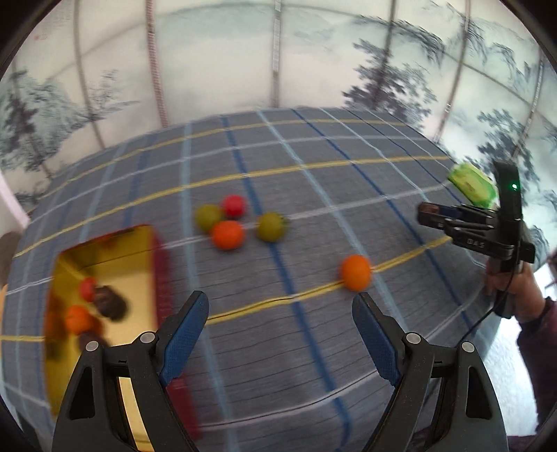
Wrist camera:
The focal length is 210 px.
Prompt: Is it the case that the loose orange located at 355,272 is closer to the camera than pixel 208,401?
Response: No.

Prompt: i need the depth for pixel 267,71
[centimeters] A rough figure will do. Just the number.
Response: 71

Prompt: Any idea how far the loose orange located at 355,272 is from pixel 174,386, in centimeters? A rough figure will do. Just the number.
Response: 21

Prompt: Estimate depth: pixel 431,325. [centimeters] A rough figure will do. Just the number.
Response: 19

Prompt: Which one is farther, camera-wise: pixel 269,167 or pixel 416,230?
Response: pixel 269,167

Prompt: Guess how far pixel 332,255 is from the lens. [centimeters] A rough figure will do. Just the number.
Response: 25

